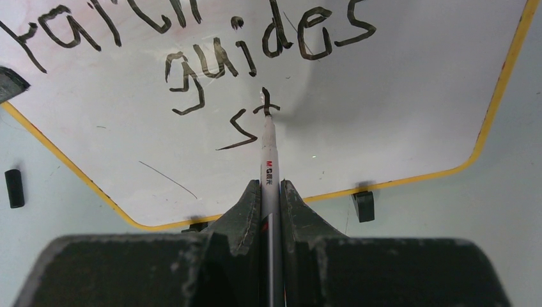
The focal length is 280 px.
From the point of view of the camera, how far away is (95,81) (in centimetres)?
15.2

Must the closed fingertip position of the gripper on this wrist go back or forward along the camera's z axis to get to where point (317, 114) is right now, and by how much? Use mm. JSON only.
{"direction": "forward", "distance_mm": 26}

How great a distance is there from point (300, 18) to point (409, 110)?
3.66 inches

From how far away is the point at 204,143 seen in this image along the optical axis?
0.19 metres

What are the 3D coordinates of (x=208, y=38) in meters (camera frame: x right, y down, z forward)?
(-0.033, -0.060, 0.140)

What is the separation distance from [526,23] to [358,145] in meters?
0.11

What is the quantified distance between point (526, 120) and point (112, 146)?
1.073 ft

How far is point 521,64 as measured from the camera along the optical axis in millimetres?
234

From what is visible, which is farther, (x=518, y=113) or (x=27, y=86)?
(x=518, y=113)

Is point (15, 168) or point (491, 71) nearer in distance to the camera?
point (491, 71)

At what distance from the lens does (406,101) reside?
17.1cm

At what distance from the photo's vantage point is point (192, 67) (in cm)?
15.0

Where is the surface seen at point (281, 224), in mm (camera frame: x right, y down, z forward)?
(3, 28, 110)

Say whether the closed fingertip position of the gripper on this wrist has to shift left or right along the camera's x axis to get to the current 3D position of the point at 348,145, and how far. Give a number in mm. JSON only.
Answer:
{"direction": "right", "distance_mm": 54}

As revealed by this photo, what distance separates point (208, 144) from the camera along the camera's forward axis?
0.19m

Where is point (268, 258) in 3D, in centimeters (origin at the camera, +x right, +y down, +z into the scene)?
(-0.2, 3.7, 9.7)

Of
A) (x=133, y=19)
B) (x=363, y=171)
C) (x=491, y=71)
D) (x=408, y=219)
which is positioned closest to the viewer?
(x=133, y=19)

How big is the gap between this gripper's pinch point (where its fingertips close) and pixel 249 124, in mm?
49

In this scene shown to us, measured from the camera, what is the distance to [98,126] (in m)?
0.17

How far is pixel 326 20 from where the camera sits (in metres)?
0.14

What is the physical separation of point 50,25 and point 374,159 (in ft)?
0.69

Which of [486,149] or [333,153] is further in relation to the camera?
[486,149]

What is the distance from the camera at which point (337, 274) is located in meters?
0.04

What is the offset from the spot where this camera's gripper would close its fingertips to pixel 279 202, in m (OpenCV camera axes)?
(0.003, 0.004, -0.027)

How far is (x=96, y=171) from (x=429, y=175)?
0.26m

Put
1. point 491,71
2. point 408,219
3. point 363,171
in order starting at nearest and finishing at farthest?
point 491,71 → point 363,171 → point 408,219

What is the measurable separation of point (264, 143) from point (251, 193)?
0.04 m
